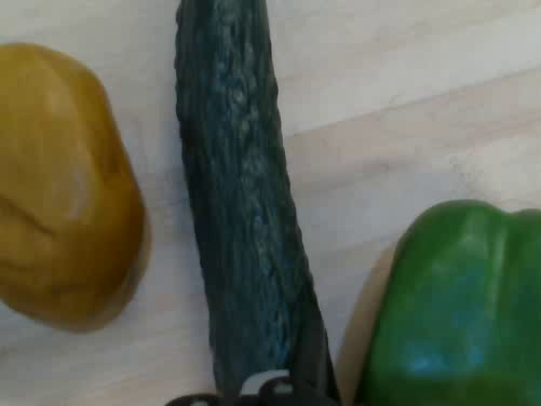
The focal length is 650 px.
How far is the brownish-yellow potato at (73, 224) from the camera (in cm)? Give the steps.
Physical span: about 8.7 cm
Edge pixels: (73, 58), (73, 328)
Span in pixels = 328 - 58 = 270 px
Depth = focal length * physical span / span in pixels = 650 * 8.7 / 270 = 20.9 cm
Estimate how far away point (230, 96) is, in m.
0.220
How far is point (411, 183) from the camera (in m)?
0.249
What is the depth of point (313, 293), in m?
0.218
